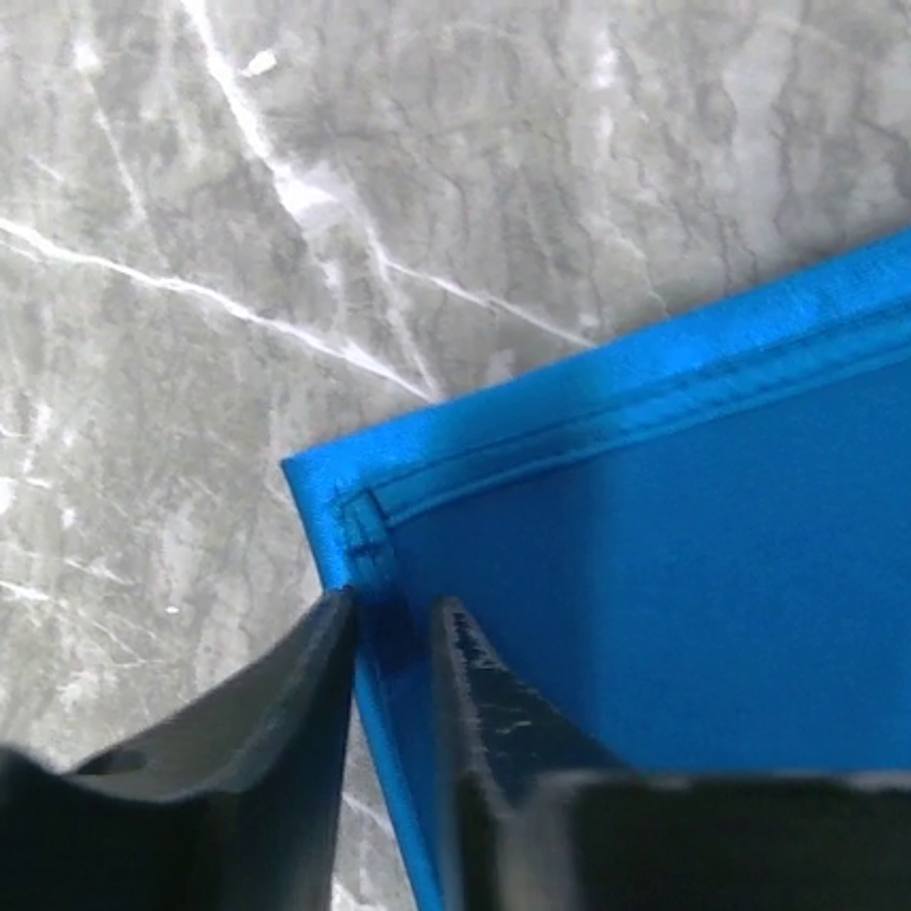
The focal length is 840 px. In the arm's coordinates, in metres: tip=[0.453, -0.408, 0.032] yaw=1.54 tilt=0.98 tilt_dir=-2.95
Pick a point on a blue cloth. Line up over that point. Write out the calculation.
Blue cloth: at (790, 531)
Where the gripper would land: (396, 614)
Offset right in the picture ≈ 0.067 m
Offset up in the picture ≈ 0.015 m
Picture right, in the arm's axes = (cos(yaw), sin(yaw)) = (cos(1.54), sin(1.54)) = (0.031, 1.000)
Picture up, in the arm's axes = (-sin(yaw), cos(yaw)) = (-1.000, 0.031)
Move = offset right × picture right + offset up × picture up = 0.067 × (0.031, 1.000) + 0.015 × (-1.000, 0.031) = (-0.013, 0.067) m
New position = tip + move = (0.453, -0.408) + (-0.013, 0.067) = (0.440, -0.341) m
Length of the move = √((-0.013)² + 0.067²) = 0.068 m
Lined up already (within 0.02 m)? 0.068 ≥ 0.02, so no
